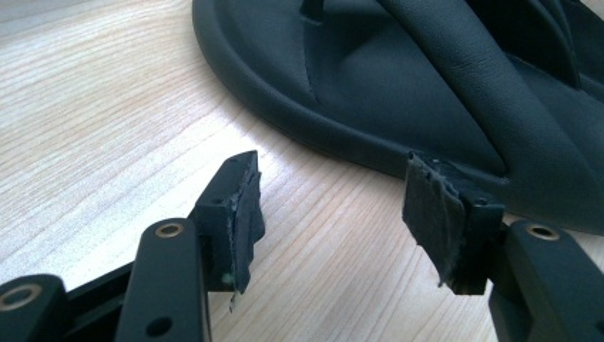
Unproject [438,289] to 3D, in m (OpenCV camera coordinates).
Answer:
(0.063, 0.055, 0.142)

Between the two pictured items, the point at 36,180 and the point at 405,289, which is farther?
the point at 405,289

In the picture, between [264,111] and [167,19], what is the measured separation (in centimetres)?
7.4

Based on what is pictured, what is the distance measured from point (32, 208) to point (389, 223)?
0.145 metres

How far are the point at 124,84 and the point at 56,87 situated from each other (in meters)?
0.025

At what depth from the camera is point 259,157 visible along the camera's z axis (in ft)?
0.466

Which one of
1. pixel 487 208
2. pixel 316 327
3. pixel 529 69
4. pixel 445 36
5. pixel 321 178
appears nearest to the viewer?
pixel 487 208

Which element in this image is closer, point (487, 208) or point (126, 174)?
point (487, 208)

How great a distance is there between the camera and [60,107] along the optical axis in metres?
0.126

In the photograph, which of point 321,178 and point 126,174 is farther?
point 321,178

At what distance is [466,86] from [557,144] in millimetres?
44

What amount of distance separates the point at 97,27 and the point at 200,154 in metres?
0.079

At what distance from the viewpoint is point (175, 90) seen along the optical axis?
0.143 m

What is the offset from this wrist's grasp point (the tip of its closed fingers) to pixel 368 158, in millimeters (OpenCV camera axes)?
(20, -13, 24)

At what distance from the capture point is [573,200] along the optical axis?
0.132 m

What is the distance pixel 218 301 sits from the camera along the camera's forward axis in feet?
0.381

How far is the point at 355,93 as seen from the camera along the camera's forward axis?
14.4 cm

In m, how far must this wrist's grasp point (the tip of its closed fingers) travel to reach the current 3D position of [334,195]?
0.033

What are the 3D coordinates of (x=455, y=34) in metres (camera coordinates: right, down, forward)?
(0.050, -0.044, 0.100)

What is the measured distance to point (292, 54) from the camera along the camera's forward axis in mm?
138

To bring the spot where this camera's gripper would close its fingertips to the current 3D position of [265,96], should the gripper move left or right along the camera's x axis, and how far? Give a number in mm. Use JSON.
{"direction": "left", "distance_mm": 24}

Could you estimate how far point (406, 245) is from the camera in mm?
146

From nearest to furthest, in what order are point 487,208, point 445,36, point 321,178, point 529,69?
1. point 487,208
2. point 445,36
3. point 321,178
4. point 529,69

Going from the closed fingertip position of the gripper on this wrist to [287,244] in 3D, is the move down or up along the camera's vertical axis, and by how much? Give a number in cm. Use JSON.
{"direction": "down", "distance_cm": 2.4}

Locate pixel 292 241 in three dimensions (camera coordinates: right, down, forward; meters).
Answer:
(-0.004, 0.030, 0.132)

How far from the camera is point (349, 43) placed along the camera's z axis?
0.163 m

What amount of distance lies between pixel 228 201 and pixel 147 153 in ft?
0.248
